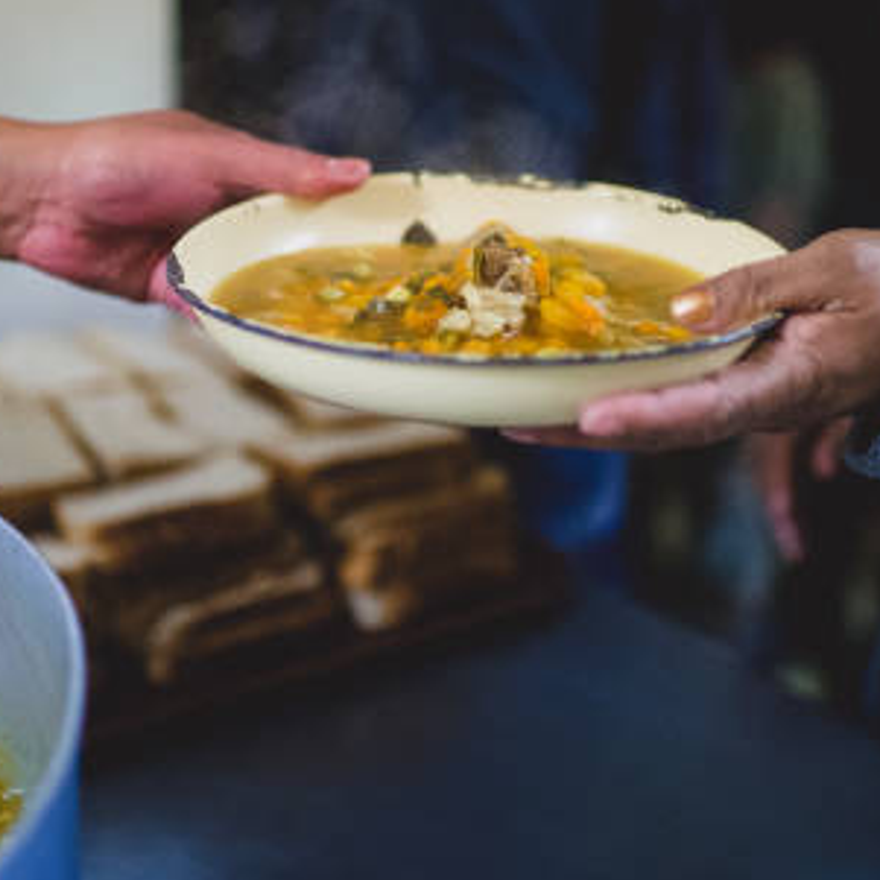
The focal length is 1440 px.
how long the bowl of soup at (463, 296) is? A rough figure will do. -> 22 cm
